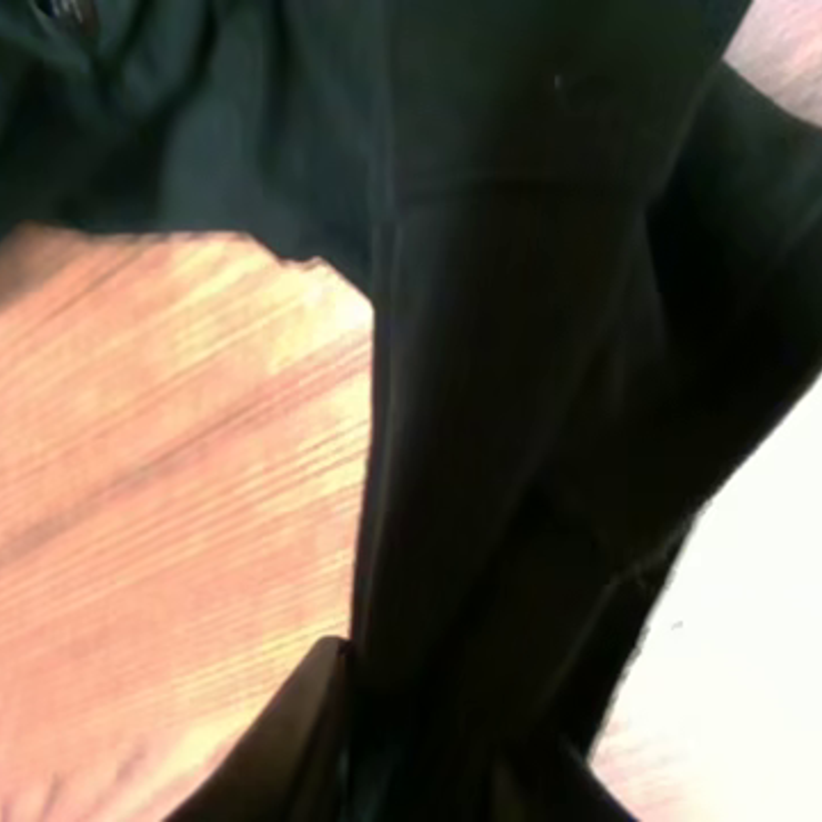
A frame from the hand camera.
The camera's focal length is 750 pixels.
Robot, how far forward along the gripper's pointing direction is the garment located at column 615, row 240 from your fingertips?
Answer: It's 7.9 centimeters.
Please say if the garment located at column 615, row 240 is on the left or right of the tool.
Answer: The answer is right.
